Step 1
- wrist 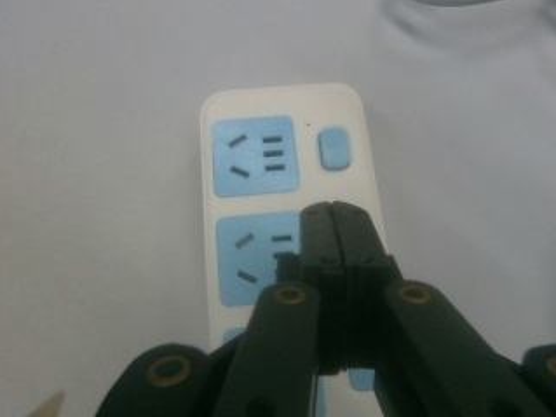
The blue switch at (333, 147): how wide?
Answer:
12 millimetres
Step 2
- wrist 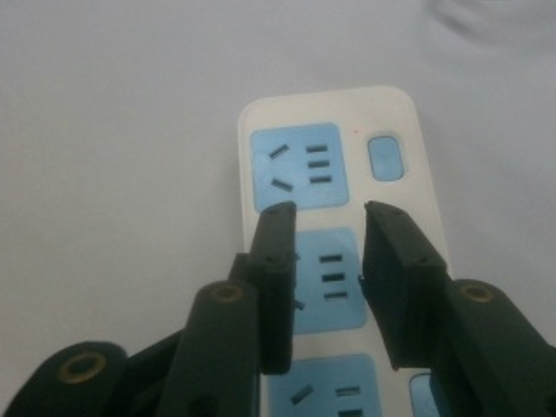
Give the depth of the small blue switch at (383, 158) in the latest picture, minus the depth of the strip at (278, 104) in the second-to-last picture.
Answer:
-22 millimetres
